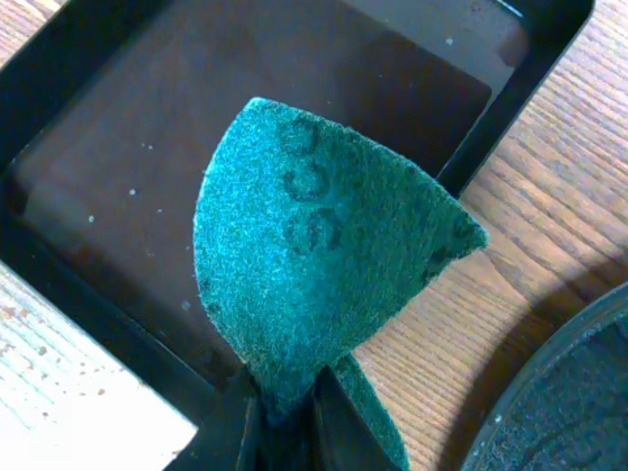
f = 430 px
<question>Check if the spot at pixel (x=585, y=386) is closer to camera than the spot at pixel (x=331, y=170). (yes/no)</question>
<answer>No</answer>
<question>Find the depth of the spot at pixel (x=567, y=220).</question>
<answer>0.23 meters</answer>
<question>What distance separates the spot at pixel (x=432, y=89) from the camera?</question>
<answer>0.23 meters</answer>
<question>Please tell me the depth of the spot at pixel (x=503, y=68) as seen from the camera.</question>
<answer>0.24 meters</answer>
